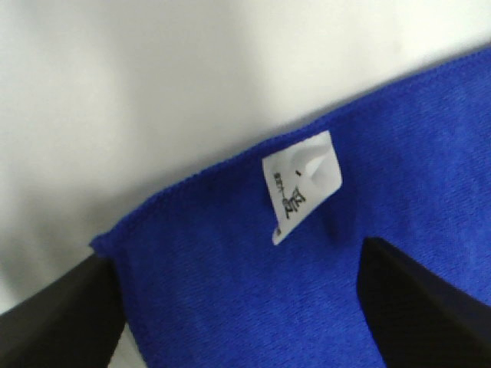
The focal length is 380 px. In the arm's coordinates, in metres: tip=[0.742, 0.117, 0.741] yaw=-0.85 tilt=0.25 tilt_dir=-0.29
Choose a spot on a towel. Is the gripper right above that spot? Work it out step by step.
Towel: at (400, 154)
Where the gripper would land: (236, 250)
Error right in the picture ≈ 0.061 m
Error up in the picture ≈ 0.033 m
Picture right, in the arm's axes = (cos(yaw), sin(yaw)) = (cos(-0.85), sin(-0.85)) = (0.660, -0.751)
Picture up, in the arm's axes = (-sin(yaw), cos(yaw)) = (0.751, 0.660)
Move = error right × picture right + error up × picture up = 0.061 × (0.660, -0.751) + 0.033 × (0.751, 0.660) = (0.065, -0.024) m
Goal = tip + move = (0.742, 0.117) + (0.065, -0.024) = (0.807, 0.093) m
Length of the move = √(0.065² + (-0.024)²) = 0.069 m
Lined up (within 0.02 m)? 0.069 ≥ 0.02, so no
